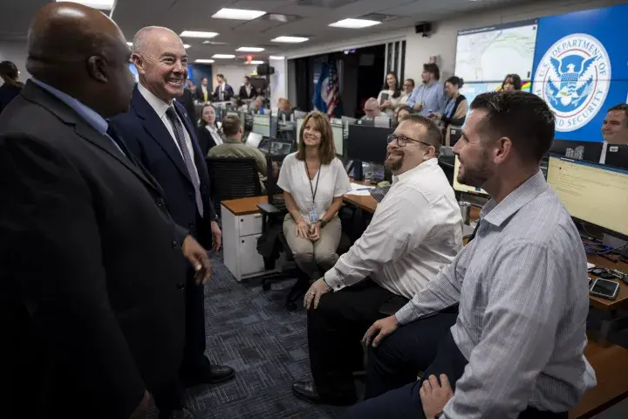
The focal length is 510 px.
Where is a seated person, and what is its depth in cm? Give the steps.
Pixel: (381, 262)
Endpoints: (310, 401), (439, 131)
Span in pixels = sqrt((439 - 310)**2 + (401 - 131)**2) = 299 px
Physical span ~ 114.4 cm
Distance = focal length * physical span / span in pixels = 510 * 114.4 / 299 = 195.1 cm
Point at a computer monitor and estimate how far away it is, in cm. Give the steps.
Pixel: (367, 143)
Endpoints: (347, 144), (387, 142)
Span in pixels = sqrt((387 - 347)**2 + (144 - 142)**2) = 40 px
Physical span ~ 26.5 cm
Distance = focal length * physical span / span in pixels = 510 * 26.5 / 40 = 337.9 cm
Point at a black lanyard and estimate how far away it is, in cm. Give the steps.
Pixel: (310, 181)
Endpoints: (303, 159), (313, 204)
Span in pixels = sqrt((313 - 303)**2 + (204 - 159)**2) = 46 px
Physical span ~ 25.1 cm
Distance = focal length * physical span / span in pixels = 510 * 25.1 / 46 = 278.3 cm
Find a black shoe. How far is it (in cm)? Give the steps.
Pixel: (210, 375)
Endpoints: (183, 381), (235, 371)
Span in pixels = sqrt((235 - 183)**2 + (381 - 371)**2) = 53 px
Physical span ~ 22.8 cm
Distance = focal length * physical span / span in pixels = 510 * 22.8 / 53 = 219.4 cm
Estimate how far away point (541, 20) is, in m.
4.830
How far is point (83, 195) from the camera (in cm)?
109.3
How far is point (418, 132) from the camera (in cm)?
201.2
